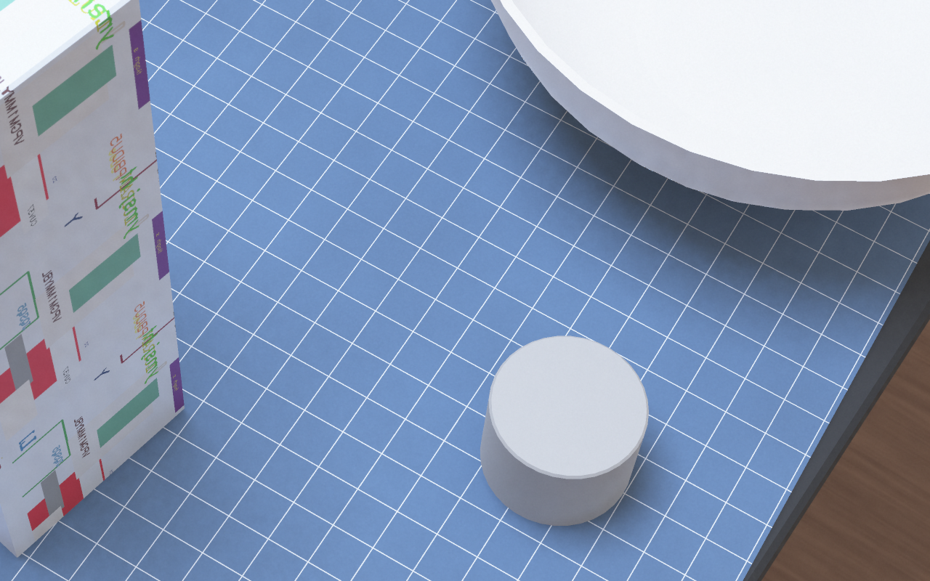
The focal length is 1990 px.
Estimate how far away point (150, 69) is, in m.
0.594
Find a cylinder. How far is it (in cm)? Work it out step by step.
Pixel: (562, 430)
Edges: (531, 520), (590, 340)
Size in pixels = √((590 - 531)² + (520 - 340)²) = 189 px
True size ≈ 5.0 cm
Depth = focal length · true size / size in pixels = 1990 · 5.0 / 189 = 52.6 cm
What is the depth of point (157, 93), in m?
0.590
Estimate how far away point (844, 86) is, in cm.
60.4
